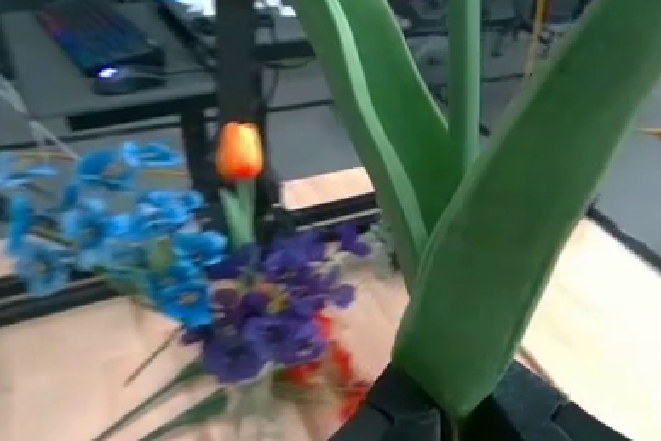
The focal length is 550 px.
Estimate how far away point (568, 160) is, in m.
0.072
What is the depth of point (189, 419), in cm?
57.0
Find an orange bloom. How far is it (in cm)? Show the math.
Location: (241, 155)
Edge pixels: (240, 123), (240, 179)
Apparent span = 179 - 123 = 56 px
Real span ≈ 4.4 cm
Distance from the camera = focal length · real span / apparent span = 550 · 4.4 / 56 = 43.2 cm
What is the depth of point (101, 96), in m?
1.016
